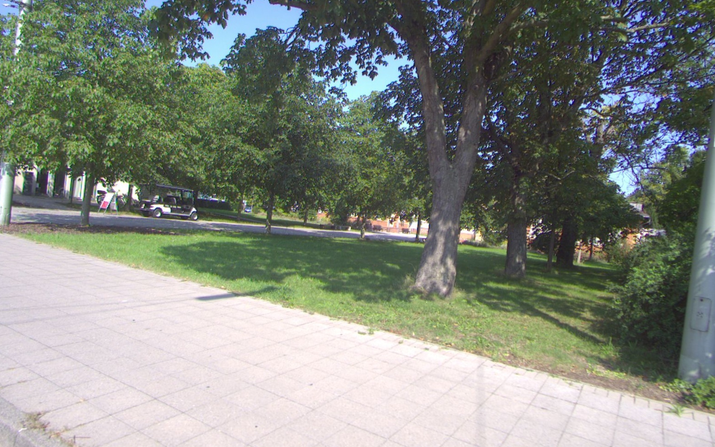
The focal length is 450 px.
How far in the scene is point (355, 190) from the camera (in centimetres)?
2668

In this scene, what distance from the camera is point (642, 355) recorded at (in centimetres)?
526

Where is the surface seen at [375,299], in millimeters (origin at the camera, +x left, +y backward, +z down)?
(-307, -7442, 1198)

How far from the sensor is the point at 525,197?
12.8 meters

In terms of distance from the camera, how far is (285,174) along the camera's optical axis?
20.2m

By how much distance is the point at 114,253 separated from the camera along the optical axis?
9.74 metres

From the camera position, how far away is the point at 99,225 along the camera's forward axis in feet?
59.6

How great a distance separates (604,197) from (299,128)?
42.7 feet

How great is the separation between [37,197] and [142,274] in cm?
2918

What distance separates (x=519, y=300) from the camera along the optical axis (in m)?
8.71

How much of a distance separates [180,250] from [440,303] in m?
7.04

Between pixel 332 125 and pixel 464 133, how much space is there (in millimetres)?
14608

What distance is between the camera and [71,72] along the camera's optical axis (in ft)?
46.9

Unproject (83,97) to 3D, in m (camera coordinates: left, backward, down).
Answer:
(7.37, -12.77, -3.26)

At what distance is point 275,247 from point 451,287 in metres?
8.54

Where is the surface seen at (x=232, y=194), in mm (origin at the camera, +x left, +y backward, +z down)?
(9205, -34314, -2056)

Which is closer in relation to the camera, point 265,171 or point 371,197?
point 265,171

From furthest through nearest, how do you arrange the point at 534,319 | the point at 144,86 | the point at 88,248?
1. the point at 144,86
2. the point at 88,248
3. the point at 534,319

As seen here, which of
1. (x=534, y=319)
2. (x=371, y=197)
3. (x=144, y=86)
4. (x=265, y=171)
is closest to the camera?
(x=534, y=319)

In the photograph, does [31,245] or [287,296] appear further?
[31,245]

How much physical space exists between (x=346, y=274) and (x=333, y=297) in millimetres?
2924

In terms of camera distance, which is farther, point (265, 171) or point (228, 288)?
point (265, 171)

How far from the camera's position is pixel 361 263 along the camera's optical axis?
42.3 ft
